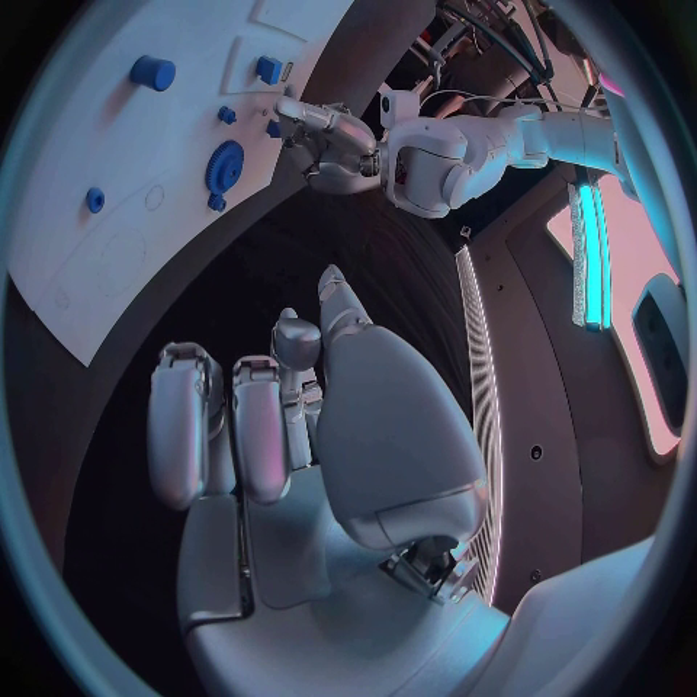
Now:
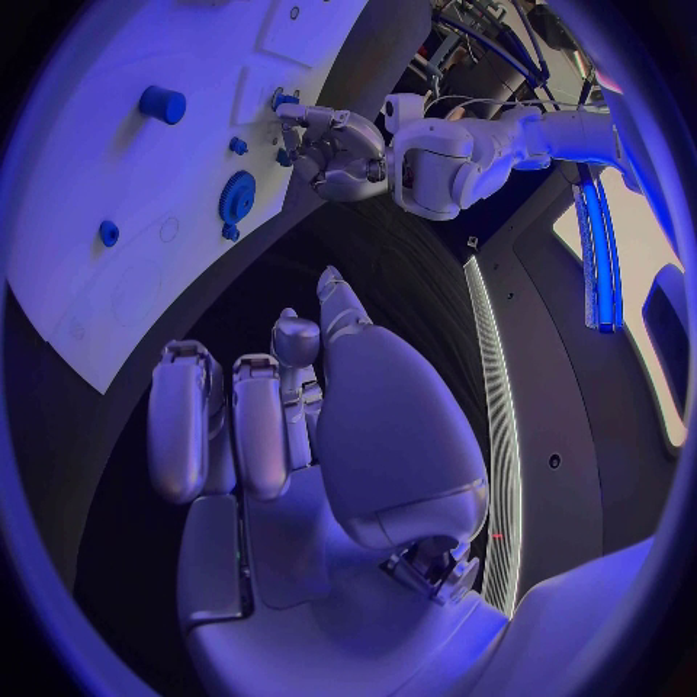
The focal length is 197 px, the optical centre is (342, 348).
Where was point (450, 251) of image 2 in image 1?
[442, 239]
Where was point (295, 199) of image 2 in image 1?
[285, 173]
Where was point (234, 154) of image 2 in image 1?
[222, 123]
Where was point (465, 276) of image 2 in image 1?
[456, 265]
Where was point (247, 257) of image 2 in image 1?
[234, 230]
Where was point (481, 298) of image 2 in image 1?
[471, 288]
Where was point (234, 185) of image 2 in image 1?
[222, 154]
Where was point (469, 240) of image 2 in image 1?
[462, 229]
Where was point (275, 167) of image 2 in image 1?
[264, 139]
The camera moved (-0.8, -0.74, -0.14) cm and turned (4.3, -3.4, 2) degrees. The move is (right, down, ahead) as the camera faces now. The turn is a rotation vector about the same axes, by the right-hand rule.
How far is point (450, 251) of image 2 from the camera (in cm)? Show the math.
In image 1: (442, 239)
Lens distortion: too large to triangulate
Depth: about 261.8 cm
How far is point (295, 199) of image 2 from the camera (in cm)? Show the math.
In image 1: (285, 173)
Lens distortion: too large to triangulate
Depth: about 40.2 cm
